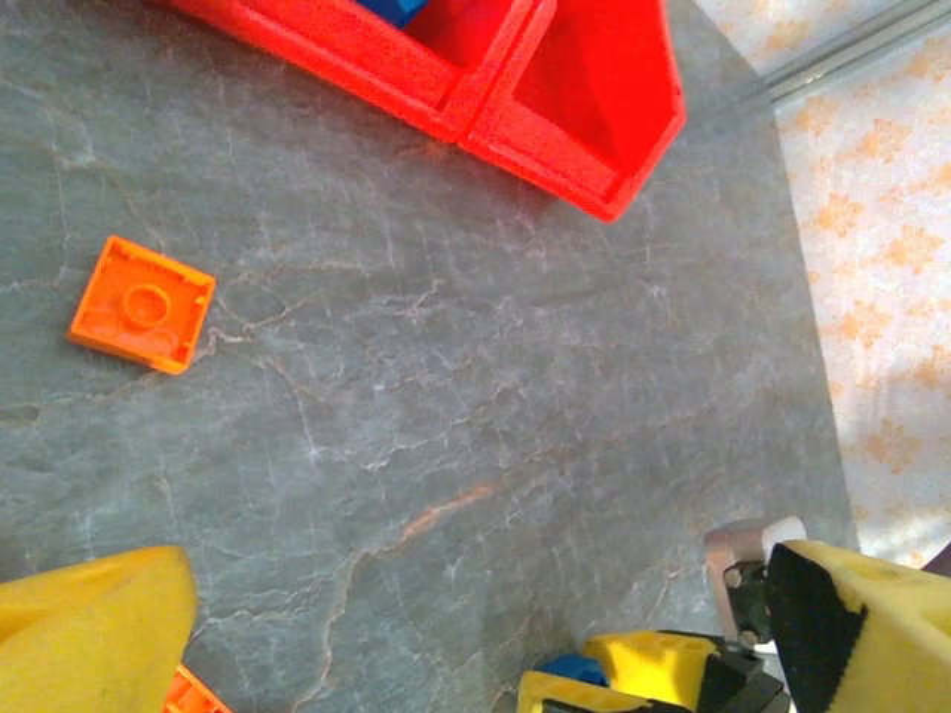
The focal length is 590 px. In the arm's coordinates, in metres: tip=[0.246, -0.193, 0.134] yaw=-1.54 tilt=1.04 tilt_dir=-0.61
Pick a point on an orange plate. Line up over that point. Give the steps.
Orange plate: pixel (189, 691)
Spot straight below the gripper: (195, 562)
Offset right in the picture ≈ -0.003 m
Offset up in the picture ≈ -0.032 m
Picture right, in the arm's axes = (cos(yaw), sin(yaw)) = (cos(-1.54), sin(-1.54)) = (0.031, -1.000)
Picture up, in the arm's axes = (-sin(yaw), cos(yaw)) = (1.000, 0.031)
Move = offset right × picture right + offset up × picture up = -0.003 × (0.031, -1.000) + (-0.032) × (1.000, 0.031) = (-0.032, 0.002) m
New position = tip + move = (0.246, -0.193) + (-0.032, 0.002) = (0.214, -0.191) m
Length of the move = √((-0.032)² + 0.002²) = 0.032 m
Lined up to begin with (within 0.02 m)? 0.032 ≥ 0.02, so no
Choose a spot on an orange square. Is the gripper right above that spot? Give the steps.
Orange square: pixel (143, 305)
Spot straight below the gripper: (195, 562)
Offset right in the picture ≈ -0.029 m
Offset up in the picture ≈ 0.074 m
Picture right, in the arm's axes = (cos(yaw), sin(yaw)) = (cos(-1.54), sin(-1.54)) = (0.031, -1.000)
Picture up, in the arm's axes = (-sin(yaw), cos(yaw)) = (1.000, 0.031)
Move = offset right × picture right + offset up × picture up = -0.029 × (0.031, -1.000) + 0.074 × (1.000, 0.031) = (0.073, 0.031) m
New position = tip + move = (0.246, -0.193) + (0.073, 0.031) = (0.319, -0.162) m
Length of the move = √(0.073² + 0.031²) = 0.079 m
Lined up (within 0.02 m)? 0.079 ≥ 0.02, so no
